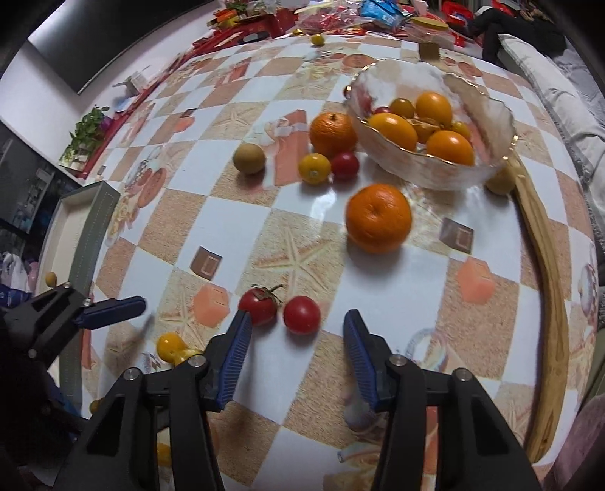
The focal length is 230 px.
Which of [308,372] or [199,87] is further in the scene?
[199,87]

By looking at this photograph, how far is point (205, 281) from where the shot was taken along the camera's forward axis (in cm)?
15.7

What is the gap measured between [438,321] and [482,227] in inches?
2.91

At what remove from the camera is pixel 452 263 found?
121 mm

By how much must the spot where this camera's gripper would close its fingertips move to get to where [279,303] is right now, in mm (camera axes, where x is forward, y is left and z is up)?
(9, 12, 9)

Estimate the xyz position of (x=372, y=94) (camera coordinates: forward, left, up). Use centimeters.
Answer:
(15.0, -6.3, 13.5)

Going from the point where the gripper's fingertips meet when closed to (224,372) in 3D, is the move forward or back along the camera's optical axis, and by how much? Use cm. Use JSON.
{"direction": "back", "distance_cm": 5.6}

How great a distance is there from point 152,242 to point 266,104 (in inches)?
7.26

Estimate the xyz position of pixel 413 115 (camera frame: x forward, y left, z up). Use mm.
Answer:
(144, -94, 115)

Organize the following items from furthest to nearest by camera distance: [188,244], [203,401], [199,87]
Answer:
1. [199,87]
2. [188,244]
3. [203,401]

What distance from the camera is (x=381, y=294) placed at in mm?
126

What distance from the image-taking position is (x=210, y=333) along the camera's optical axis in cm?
14.3

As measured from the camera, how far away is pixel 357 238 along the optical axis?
0.119 meters

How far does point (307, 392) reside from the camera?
11.7 centimetres

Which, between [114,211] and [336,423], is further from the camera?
[114,211]

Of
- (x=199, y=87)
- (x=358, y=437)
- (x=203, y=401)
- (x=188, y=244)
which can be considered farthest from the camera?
(x=199, y=87)

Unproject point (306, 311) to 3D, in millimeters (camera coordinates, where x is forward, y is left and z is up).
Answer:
(116, -5, -28)

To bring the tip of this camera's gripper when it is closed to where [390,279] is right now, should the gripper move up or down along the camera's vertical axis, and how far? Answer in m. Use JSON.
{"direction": "up", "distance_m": 0.024}

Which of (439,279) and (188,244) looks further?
(188,244)

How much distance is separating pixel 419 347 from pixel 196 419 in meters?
0.115

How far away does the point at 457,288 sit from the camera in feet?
0.377

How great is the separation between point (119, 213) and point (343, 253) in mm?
264

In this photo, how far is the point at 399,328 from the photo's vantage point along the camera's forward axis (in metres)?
0.117

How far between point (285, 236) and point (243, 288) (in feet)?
0.143

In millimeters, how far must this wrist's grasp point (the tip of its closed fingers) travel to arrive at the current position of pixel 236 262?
59

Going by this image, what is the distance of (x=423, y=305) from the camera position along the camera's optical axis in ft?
0.387

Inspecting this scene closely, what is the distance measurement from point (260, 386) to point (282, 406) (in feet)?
0.059
